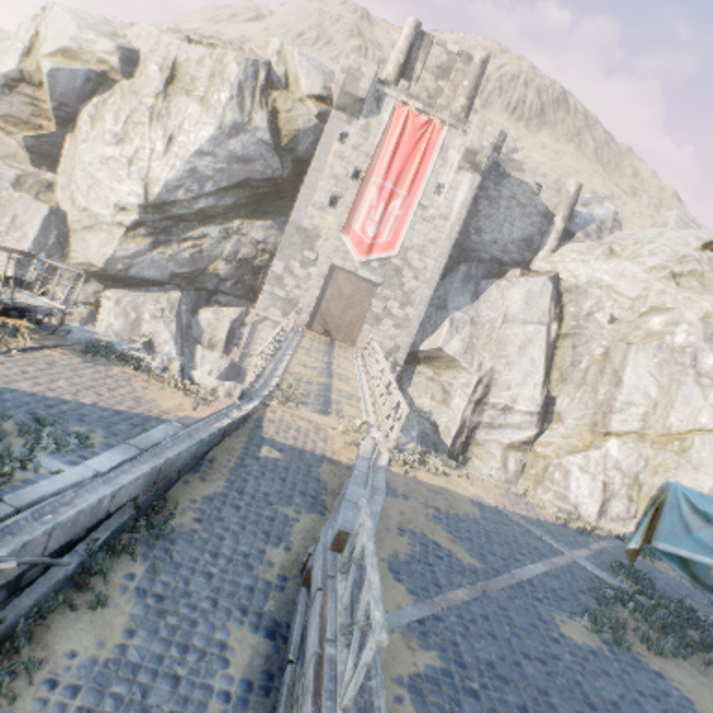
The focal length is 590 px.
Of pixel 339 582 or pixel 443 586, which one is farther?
pixel 443 586

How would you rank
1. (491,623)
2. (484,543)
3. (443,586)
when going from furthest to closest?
1. (484,543)
2. (443,586)
3. (491,623)

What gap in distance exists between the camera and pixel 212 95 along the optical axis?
109 feet

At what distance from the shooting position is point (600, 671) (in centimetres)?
908

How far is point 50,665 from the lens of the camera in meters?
7.62

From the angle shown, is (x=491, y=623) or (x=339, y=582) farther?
(x=491, y=623)

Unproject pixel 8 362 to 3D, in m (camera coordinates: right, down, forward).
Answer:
(-6.79, 0.09, 12.30)

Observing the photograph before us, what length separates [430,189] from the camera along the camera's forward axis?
109ft

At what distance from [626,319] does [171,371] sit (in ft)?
87.4

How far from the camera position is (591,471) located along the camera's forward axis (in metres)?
27.5

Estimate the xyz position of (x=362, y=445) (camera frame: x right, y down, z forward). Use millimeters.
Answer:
(214, 2308, 15605)

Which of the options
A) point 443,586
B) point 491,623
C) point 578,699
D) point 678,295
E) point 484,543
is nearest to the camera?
point 578,699

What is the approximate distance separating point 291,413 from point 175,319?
18835 mm

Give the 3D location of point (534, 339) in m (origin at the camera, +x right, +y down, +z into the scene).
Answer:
(10.34, -1.00, 33.33)

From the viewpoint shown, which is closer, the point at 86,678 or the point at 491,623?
the point at 86,678

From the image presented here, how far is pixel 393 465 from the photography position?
15466mm

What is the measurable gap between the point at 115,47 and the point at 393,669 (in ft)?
123

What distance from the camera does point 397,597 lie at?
9.00 metres

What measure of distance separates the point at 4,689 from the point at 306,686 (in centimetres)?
346

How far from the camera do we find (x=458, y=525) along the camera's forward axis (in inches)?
513

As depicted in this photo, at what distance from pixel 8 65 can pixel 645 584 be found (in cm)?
4103

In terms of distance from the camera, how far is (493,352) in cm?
3385

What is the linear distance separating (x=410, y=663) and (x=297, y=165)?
104ft
